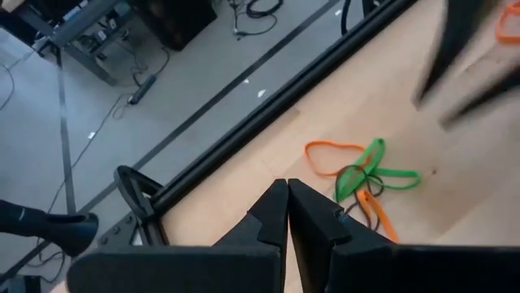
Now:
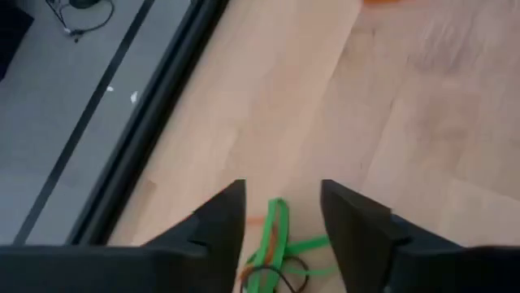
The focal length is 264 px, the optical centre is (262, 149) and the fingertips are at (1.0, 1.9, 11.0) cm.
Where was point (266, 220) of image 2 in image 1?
[367, 149]
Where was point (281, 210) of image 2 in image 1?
[380, 146]
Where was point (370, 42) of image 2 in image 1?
[492, 67]
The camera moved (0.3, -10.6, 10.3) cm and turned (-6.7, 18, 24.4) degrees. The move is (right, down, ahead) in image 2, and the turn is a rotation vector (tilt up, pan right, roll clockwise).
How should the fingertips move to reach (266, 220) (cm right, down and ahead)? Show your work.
Same point in image 1: (367, 149)
Lens distortion: small
Without the rotation = (367, 149) rotated by (6.7, -18, -24.4) degrees = (267, 95)
Disparity in y = 95 - 220 = -125 px
Pixels from centre = 95 - 149 = -54 px
Depth = (focal length × move down - pixels from centre × move ahead) / disparity = (264 × (-10.6) - (-54) × 10.3) / (-125) = (-2798.4 - (-556.2)) / (-125) = -2242.2 / (-125) = 17.9 cm
Right of the camera = (x - centre x) × depth / focal length = (266 - 262) × 17.9 / 264 = 0.3 cm
Down from the camera = (y - centre y) × depth / focal length = (220 - 149) × 17.9 / 264 = 4.8 cm
From the fingertips = (right, down, depth) - fingertips = (0.3, 4.8, 17.9) - (1.0, 1.9, 11.0) = (-0.7, 2.9, 6.9) cm
Would the fingertips close on that exact spot? no
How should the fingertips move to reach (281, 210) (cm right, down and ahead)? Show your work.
Same point in image 1: (380, 146)
Lens distortion: small
Without the rotation = (380, 146) rotated by (6.7, -18, -24.4) degrees = (276, 88)
Disparity in y = 88 - 210 = -122 px
Pixels from centre = 88 - 149 = -61 px
Depth = (focal length × move down - pixels from centre × move ahead) / disparity = (264 × (-10.6) - (-61) × 10.3) / (-122) = (-2798.4 - (-628.3)) / (-122) = -2170.1 / (-122) = 17.8 cm
Right of the camera = (x - centre x) × depth / focal length = (281 - 262) × 17.8 / 264 = 1.3 cm
Down from the camera = (y - centre y) × depth / focal length = (210 - 149) × 17.8 / 264 = 4.1 cm
From the fingertips = (right, down, depth) - fingertips = (1.3, 4.1, 17.8) - (1.0, 1.9, 11.0) = (0.3, 2.2, 6.8) cm
Would the fingertips close on that exact spot? no
